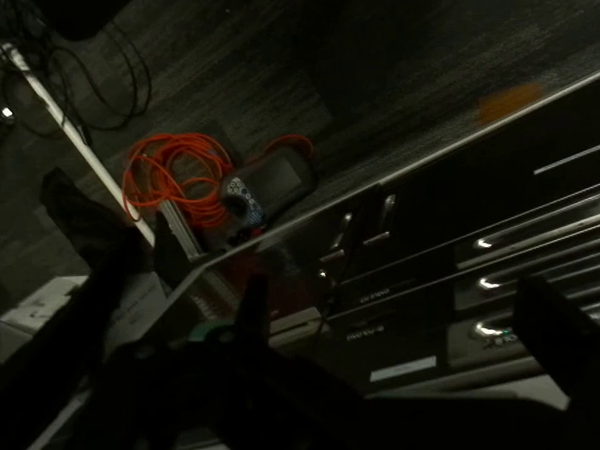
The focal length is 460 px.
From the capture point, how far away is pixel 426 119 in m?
1.170

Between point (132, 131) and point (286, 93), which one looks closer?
point (286, 93)

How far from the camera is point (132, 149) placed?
1.478 meters

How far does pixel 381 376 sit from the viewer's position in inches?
17.12

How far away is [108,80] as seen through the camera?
139.7cm

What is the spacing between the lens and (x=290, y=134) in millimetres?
1305

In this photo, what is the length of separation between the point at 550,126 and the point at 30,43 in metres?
1.427

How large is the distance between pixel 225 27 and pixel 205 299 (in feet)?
2.350

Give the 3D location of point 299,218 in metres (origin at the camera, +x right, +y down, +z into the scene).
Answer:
(-0.002, -0.016, 1.150)

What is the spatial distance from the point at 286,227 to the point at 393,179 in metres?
0.298

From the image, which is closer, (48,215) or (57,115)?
(57,115)

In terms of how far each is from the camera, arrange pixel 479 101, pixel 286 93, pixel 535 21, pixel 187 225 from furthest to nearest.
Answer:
pixel 187 225 → pixel 286 93 → pixel 479 101 → pixel 535 21

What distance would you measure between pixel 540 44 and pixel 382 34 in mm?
354

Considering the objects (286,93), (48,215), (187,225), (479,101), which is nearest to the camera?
(479,101)

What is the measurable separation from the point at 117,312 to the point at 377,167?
984mm

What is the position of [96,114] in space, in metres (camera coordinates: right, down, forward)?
(-0.641, -0.348, 1.462)

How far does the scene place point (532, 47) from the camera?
1023 mm

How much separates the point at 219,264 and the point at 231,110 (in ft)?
1.486

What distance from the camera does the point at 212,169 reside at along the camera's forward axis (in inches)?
55.28

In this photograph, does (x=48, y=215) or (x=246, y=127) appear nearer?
(x=246, y=127)

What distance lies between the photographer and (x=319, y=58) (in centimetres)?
117.9

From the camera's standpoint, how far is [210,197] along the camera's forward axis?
1393 mm

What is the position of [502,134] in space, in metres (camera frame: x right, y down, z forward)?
(0.383, -0.171, 0.861)
